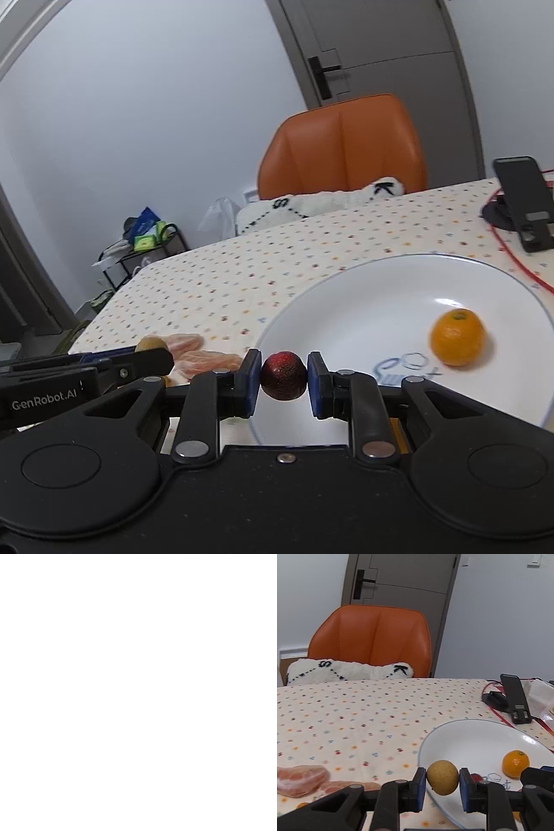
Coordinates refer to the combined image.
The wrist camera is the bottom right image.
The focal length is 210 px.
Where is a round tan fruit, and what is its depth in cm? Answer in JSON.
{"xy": [442, 781], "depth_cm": 14.7}
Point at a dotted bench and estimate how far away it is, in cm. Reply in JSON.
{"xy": [333, 715], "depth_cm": 31.7}
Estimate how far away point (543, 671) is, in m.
0.931
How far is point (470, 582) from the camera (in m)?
1.309
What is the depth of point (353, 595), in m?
1.210
